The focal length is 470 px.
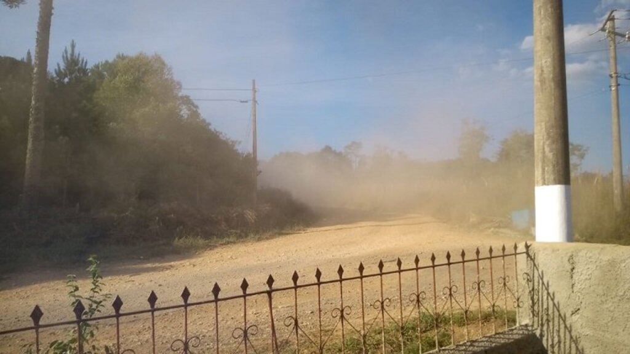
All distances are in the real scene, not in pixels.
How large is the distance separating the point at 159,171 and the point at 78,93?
15.0ft

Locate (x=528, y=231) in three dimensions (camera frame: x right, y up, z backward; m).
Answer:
(7.58, -1.94, -16.56)

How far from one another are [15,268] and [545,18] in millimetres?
12037

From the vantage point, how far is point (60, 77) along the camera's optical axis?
19.8 metres

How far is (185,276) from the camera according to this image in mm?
10375

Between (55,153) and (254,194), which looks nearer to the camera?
(55,153)

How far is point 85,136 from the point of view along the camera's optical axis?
1814cm

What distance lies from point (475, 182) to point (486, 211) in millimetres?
3665

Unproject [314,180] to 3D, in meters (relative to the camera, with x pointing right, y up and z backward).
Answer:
(-0.02, -0.31, -36.09)

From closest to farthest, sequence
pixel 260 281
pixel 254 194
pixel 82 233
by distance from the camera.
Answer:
pixel 260 281 < pixel 82 233 < pixel 254 194

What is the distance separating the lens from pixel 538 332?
15.1 ft

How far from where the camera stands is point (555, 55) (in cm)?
461

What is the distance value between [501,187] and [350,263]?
1226cm

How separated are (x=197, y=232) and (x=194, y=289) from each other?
7118mm

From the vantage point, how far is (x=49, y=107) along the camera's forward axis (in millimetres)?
17688

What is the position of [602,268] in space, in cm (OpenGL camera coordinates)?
(247, -79, -401)

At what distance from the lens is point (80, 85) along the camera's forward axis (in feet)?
64.0

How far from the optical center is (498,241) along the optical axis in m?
15.5

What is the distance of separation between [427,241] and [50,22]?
14.2 metres

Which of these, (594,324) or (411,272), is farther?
(411,272)

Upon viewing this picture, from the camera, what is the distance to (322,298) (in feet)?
25.5

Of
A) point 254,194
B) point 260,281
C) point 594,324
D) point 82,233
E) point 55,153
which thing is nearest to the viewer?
point 594,324

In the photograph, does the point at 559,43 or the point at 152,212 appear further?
the point at 152,212
